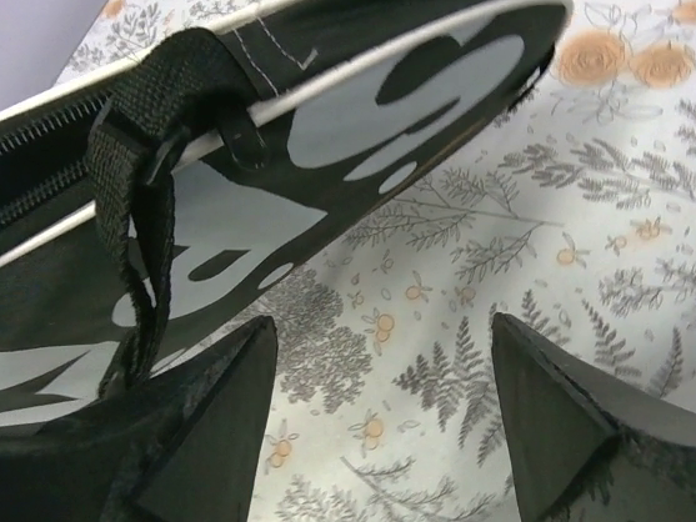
Q1. Where along the depth axis is point (450, 310), counting from the camera? A rough figure will do.
A1. Approx. 12 in.

Q2. Please identify which of point (165, 380) and point (645, 433) is nearest the camera.
A2. Point (645, 433).

Q3. How far is point (574, 201) beyond point (520, 443) as seen from the camera? A rough figure will do.
A3. Approx. 7 in.

Q4. Of point (602, 487) and point (419, 472), which is a longer way from the camera?
A4. Point (419, 472).

Q5. need distance point (574, 201) to point (602, 487)
A rough figure will do.
A5. Approx. 10 in.

Q6. For the log: distance between point (645, 433) and point (450, 310)? A rough figure will do.
A6. Approx. 9 in.

